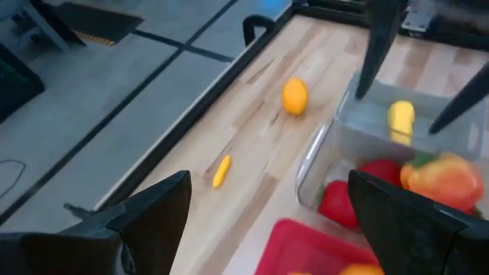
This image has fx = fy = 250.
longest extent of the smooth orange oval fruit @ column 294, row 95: 7.3cm
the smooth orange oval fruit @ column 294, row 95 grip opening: 5.0cm
